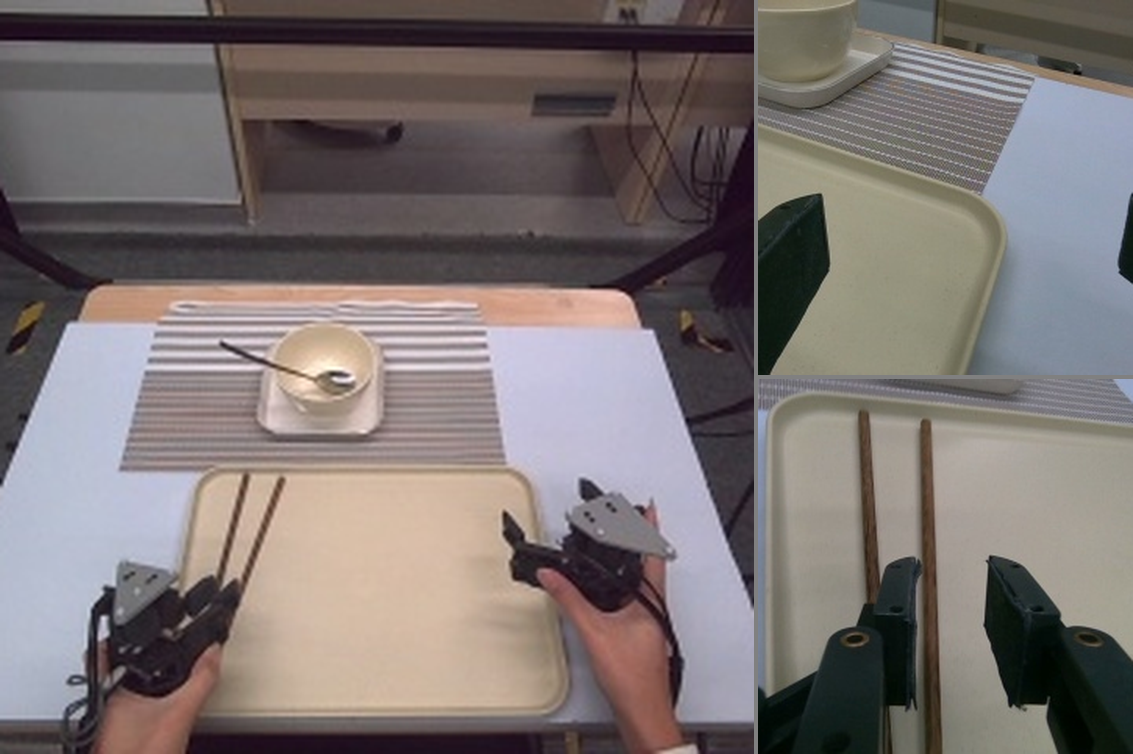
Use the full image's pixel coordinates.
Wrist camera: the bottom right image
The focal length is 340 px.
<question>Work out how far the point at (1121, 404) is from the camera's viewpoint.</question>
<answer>36.0 centimetres.</answer>
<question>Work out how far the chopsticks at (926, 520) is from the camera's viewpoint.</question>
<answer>17.8 centimetres.</answer>
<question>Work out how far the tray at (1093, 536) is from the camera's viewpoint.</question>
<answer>21.9 centimetres.</answer>
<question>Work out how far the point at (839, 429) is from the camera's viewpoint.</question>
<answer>20.0 centimetres.</answer>
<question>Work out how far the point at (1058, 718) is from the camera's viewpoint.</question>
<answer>7.2 centimetres.</answer>
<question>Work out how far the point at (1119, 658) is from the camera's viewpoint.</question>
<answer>6.7 centimetres.</answer>
